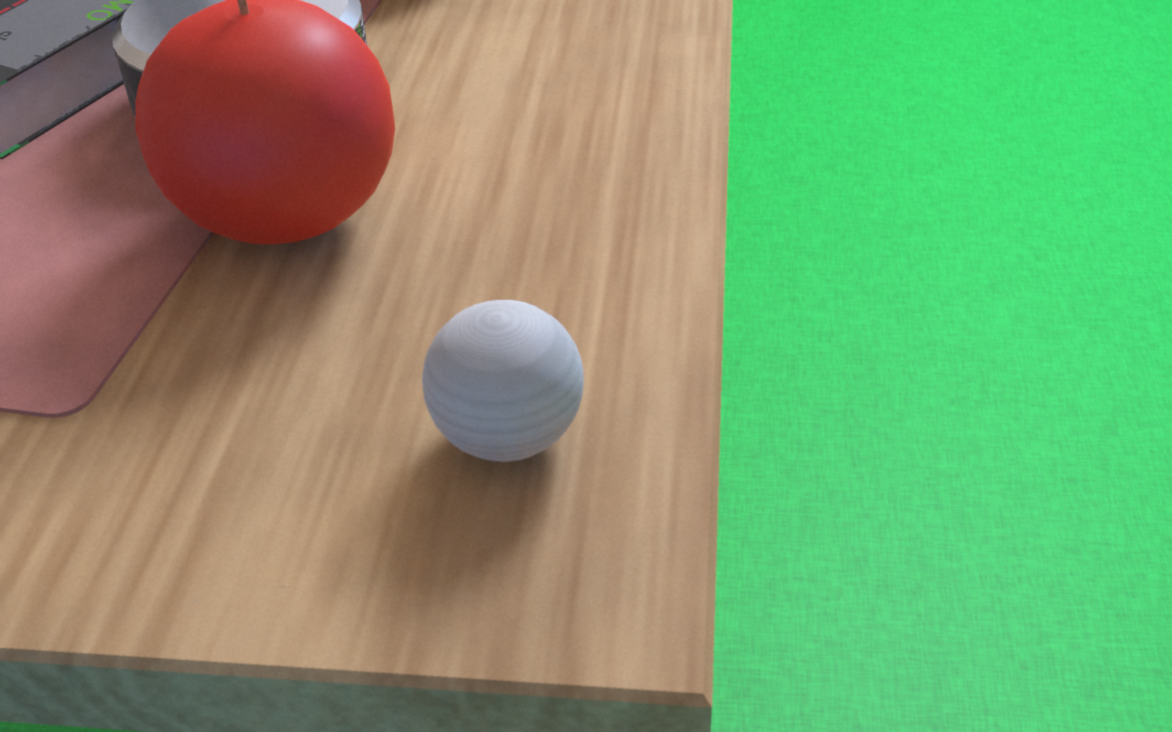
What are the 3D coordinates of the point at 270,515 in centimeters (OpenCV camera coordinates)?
(-7.7, 3.6, 31.3)

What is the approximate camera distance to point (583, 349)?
1.172 feet

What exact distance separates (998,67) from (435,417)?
5.410 feet

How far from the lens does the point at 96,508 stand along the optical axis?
317 mm

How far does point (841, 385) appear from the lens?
129.5cm

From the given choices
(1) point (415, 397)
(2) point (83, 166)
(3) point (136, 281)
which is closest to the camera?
(1) point (415, 397)

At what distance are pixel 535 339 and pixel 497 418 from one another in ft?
0.067

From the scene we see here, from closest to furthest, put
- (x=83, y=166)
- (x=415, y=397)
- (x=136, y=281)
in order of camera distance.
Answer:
1. (x=415, y=397)
2. (x=136, y=281)
3. (x=83, y=166)

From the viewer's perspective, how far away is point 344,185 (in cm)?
36.9

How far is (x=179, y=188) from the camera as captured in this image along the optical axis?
0.364 meters

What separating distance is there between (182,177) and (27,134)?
0.408ft

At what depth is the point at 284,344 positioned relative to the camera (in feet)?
1.190

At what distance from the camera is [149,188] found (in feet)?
1.389

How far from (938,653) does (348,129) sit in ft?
2.710

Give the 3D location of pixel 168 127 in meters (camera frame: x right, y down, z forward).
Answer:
(-0.115, -0.066, 0.355)

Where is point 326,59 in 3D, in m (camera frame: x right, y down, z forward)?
(-0.072, -0.085, 0.359)

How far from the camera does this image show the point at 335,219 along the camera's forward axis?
0.380m

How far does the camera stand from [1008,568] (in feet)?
3.644

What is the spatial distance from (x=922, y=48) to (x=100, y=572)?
1.716 meters

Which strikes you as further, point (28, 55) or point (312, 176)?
point (28, 55)

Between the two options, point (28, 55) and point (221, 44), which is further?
point (28, 55)

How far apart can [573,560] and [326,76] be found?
0.508 ft

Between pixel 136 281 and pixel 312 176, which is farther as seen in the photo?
pixel 136 281
